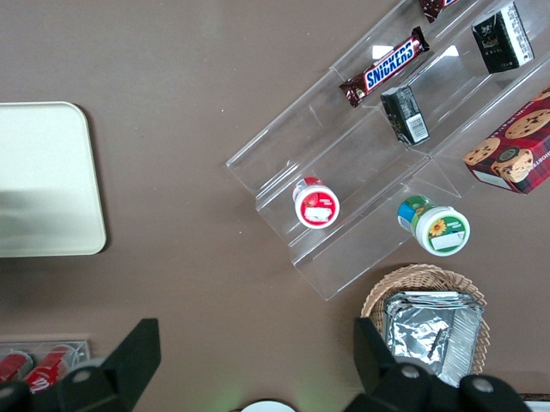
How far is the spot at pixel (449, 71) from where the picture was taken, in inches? 21.0
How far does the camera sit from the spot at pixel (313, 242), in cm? 55.4
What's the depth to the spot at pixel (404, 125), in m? 0.427
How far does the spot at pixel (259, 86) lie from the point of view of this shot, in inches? 21.3
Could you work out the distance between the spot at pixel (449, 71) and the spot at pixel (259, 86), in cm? 29.6
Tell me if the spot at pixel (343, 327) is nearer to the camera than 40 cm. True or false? false
